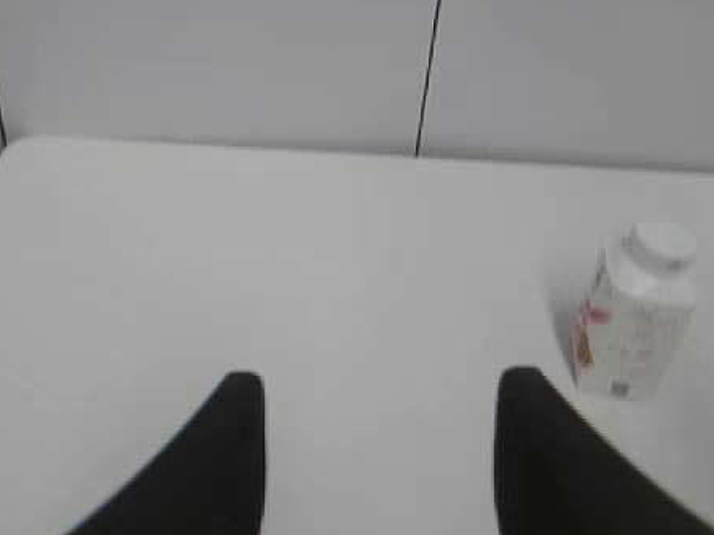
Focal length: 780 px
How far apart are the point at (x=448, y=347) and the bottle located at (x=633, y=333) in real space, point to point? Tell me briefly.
approx 11.4 cm
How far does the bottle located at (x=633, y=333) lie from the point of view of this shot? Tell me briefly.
Estimated at 45.9 cm.
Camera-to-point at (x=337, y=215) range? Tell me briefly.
Depth: 61.5 cm.
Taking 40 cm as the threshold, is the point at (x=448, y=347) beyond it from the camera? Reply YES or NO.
YES
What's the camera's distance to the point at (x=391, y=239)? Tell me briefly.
I'd say 59.5 cm.
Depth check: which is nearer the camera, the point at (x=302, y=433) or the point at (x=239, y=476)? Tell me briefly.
The point at (x=239, y=476) is closest.
